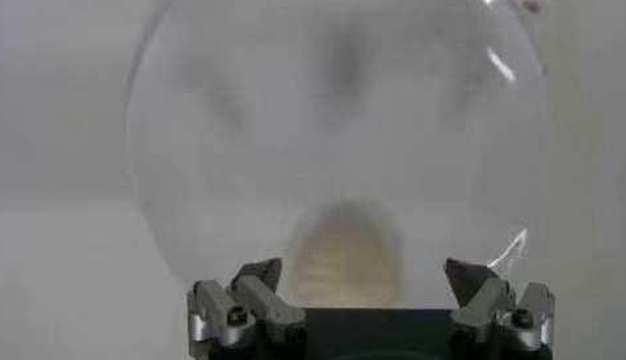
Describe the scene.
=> A wrist or gripper camera looks at a large, round, clear or translucent surface against a pale grey background. A blurry cream-coloured shape shows through it near the bottom centre. The open jaws of a black and grey gripper are at the bottom edge.
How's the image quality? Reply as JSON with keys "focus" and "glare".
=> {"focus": "soft, with the shape behind the clear surface blurred", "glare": "small bright reflections on the right side"}
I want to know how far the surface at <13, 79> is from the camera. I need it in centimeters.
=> 30 centimetres
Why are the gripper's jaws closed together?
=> They aren't; they're wide apart.
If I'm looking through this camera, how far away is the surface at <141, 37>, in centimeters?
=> 30 centimetres
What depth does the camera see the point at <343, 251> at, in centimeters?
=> 33 centimetres
